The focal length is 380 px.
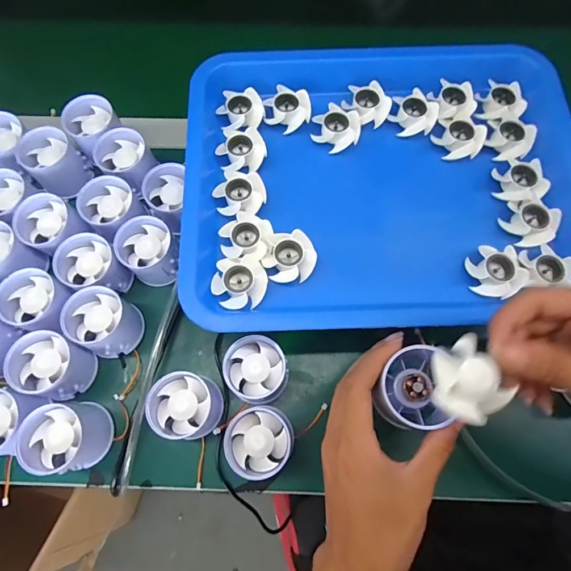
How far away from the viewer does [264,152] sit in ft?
1.14

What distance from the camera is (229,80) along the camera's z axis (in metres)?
0.35

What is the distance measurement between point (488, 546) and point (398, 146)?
431 millimetres

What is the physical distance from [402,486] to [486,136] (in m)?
0.30

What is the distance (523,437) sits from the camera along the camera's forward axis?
1.314ft

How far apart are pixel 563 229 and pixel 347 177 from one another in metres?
0.19

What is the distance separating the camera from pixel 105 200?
14.64 inches

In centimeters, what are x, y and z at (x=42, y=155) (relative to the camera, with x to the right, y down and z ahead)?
(-24.9, -13.3, 39.0)

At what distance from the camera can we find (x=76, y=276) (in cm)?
35.0

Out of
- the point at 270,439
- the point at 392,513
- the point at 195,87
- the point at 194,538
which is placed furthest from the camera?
the point at 194,538

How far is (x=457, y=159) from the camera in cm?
34.8

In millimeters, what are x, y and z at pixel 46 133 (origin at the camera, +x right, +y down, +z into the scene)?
(-247, -157, 393)

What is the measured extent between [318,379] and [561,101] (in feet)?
1.08

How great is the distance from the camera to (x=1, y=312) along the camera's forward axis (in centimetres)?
33.2

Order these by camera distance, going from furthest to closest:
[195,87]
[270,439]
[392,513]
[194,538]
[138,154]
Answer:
[194,538] > [138,154] > [195,87] > [270,439] > [392,513]

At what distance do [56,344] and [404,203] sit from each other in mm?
337

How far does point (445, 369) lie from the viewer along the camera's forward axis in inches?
8.19

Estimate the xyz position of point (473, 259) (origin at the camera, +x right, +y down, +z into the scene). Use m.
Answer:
(0.157, -0.022, 0.318)

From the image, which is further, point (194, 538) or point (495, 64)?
point (194, 538)

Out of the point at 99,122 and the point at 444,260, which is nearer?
the point at 444,260

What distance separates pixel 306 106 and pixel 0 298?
1.061 ft

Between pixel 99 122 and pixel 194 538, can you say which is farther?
pixel 194 538

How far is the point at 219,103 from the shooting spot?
1.168 ft
